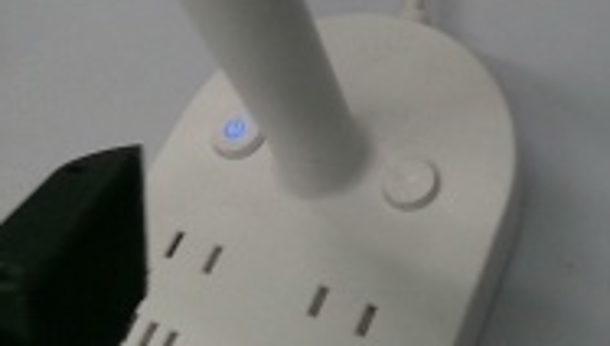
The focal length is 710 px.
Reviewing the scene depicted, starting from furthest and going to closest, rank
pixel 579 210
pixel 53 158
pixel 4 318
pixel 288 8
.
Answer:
pixel 53 158 → pixel 579 210 → pixel 288 8 → pixel 4 318

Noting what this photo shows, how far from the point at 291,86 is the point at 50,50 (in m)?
0.170

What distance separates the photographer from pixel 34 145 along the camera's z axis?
0.262 metres

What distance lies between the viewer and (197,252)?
0.187m

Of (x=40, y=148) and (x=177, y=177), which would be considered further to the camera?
(x=40, y=148)

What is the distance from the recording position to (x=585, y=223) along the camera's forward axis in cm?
19.3

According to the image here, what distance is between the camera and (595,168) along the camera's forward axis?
0.200 meters

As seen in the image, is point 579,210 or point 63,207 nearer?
point 63,207

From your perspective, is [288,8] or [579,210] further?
[579,210]

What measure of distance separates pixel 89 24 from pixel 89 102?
4.0cm

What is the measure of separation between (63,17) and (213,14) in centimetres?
18.5

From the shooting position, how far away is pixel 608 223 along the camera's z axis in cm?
19.2

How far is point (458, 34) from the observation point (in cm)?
23.5

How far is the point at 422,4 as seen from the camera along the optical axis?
230mm

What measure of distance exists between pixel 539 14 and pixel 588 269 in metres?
0.088

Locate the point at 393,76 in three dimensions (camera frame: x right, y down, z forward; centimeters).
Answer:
(2.5, -2.7, 19.8)

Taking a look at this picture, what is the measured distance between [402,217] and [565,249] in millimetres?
49

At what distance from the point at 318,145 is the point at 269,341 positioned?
48mm

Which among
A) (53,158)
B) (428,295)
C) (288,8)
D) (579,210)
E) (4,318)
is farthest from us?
(53,158)

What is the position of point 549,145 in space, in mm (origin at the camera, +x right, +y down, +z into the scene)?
(72, -8, 207)

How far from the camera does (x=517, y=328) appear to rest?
18.6cm

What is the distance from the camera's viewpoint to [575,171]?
201mm

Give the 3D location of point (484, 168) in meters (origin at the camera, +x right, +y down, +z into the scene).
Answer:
(0.045, -0.001, 0.178)
